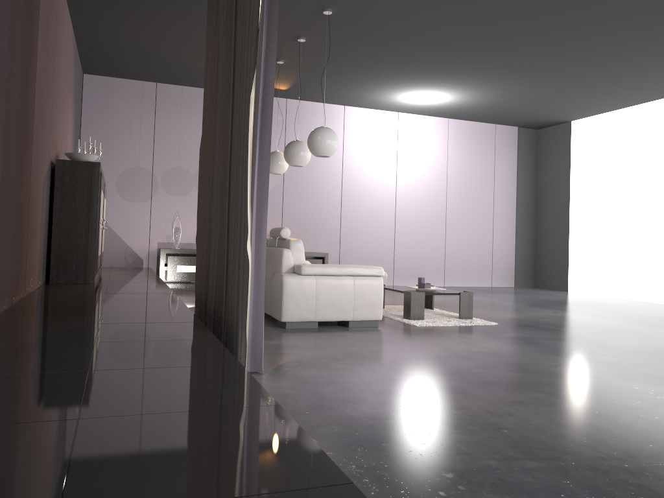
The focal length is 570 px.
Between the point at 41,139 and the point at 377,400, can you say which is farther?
the point at 41,139

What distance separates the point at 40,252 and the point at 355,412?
127 inches

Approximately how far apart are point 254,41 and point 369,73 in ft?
16.8

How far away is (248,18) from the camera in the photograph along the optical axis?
2987mm

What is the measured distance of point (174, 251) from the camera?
8155mm

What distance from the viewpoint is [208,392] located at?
165 centimetres

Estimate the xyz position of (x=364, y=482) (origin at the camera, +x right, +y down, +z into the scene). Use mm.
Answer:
(102, 814, 1788)

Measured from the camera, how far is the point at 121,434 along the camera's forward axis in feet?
4.18

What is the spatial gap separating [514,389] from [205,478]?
2.33 metres

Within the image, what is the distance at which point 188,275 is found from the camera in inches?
323

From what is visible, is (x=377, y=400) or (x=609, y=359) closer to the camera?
(x=377, y=400)

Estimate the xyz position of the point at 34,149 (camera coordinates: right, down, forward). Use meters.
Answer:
(-2.08, -0.50, 4.01)

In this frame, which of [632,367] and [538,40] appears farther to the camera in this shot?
[538,40]

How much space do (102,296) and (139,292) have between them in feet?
1.39

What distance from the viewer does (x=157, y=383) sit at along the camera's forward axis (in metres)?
1.73

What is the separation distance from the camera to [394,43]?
650 cm

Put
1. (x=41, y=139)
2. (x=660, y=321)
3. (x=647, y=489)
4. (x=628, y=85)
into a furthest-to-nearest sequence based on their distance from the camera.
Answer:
(x=628, y=85) > (x=660, y=321) > (x=41, y=139) > (x=647, y=489)

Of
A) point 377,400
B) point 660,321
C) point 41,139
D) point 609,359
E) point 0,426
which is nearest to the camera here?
point 0,426

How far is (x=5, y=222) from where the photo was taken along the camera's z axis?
3.11 metres

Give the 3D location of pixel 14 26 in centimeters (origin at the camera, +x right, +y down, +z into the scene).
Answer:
(-171, -105, 310)

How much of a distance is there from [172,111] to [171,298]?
5.17 m

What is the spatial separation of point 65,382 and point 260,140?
70.0 inches

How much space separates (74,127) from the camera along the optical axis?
23.4ft
